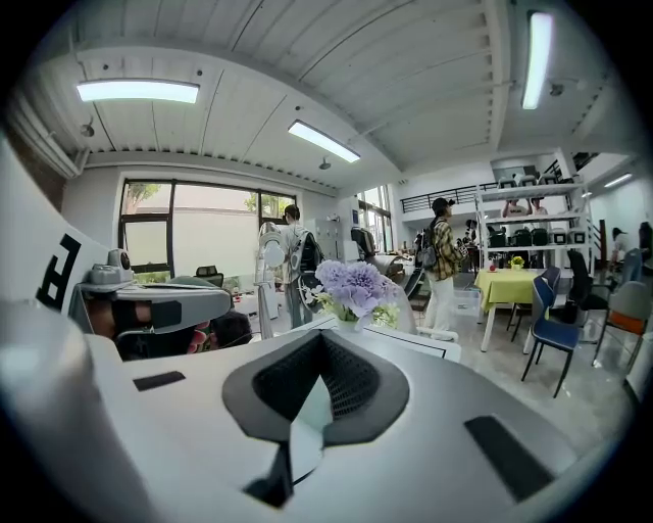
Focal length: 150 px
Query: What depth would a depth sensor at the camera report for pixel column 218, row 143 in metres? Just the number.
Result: 1.70
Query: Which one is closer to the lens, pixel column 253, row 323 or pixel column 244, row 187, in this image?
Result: pixel column 253, row 323
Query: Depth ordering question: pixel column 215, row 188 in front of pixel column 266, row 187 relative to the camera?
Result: Yep
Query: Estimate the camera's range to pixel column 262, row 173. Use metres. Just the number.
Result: 2.60
